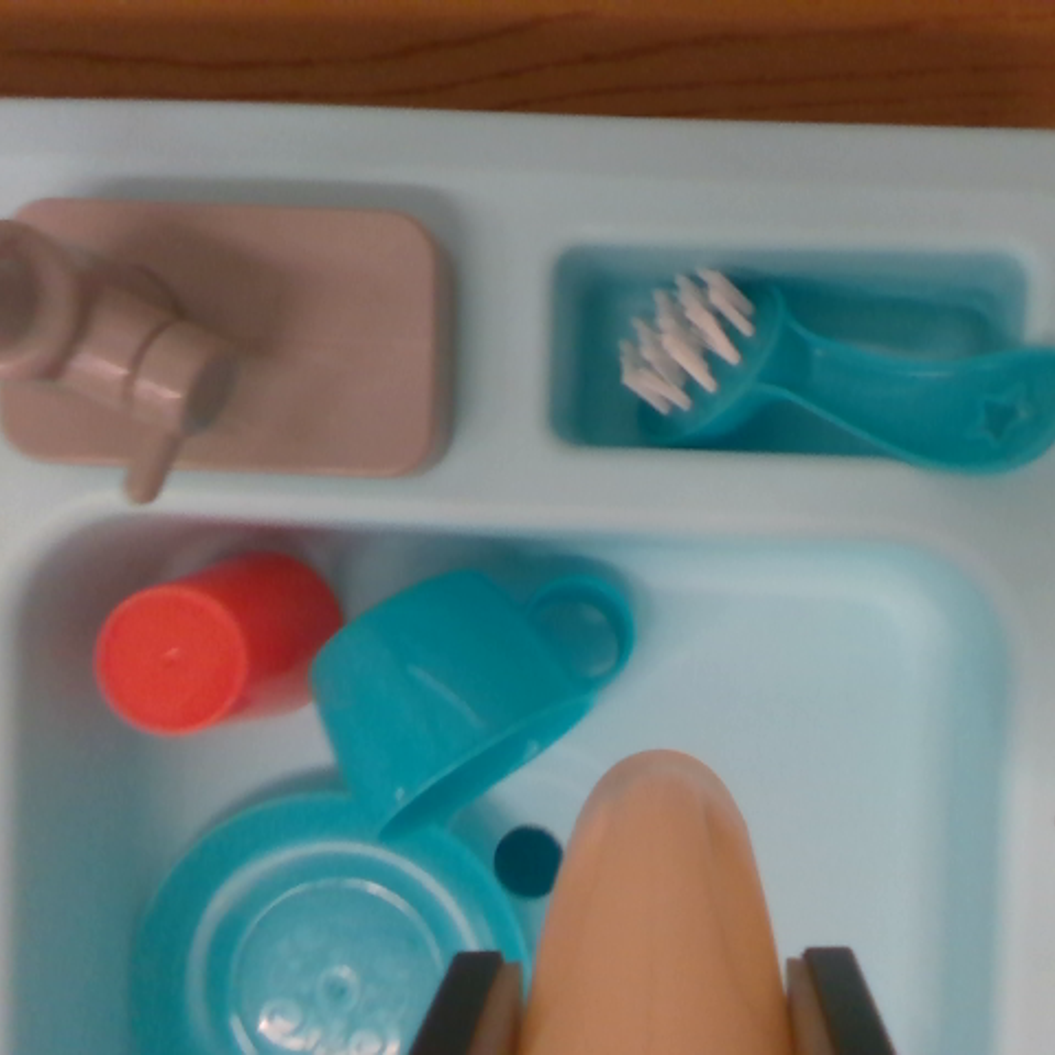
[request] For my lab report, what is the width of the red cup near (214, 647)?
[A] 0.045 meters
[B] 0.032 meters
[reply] B
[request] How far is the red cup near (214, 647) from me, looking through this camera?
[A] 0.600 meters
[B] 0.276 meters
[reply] B
